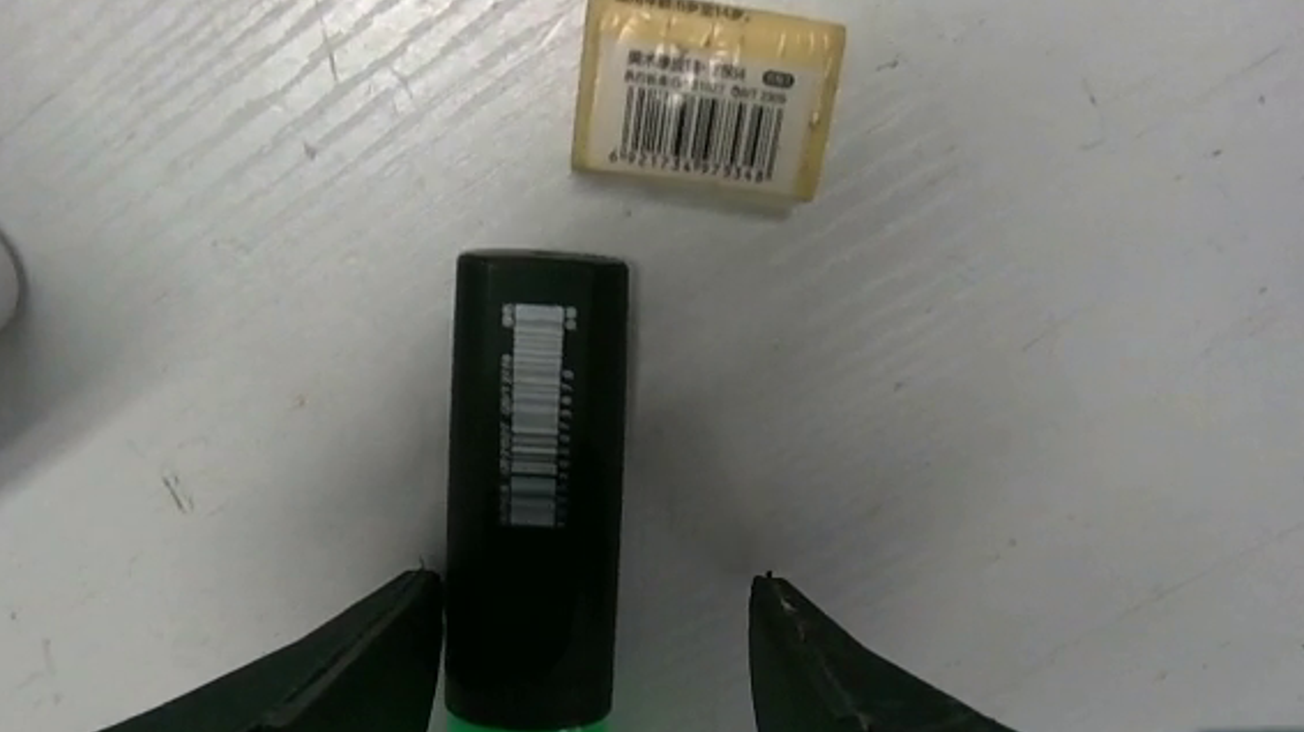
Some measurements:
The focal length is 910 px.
<question>I want to know how far the small beige eraser is from the camera. [cm] Return JSON.</question>
<answer>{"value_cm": 11.3}</answer>
<question>How far does the small beige eraser extend at its longest, in cm? Return JSON.</question>
<answer>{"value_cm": 3.2}</answer>
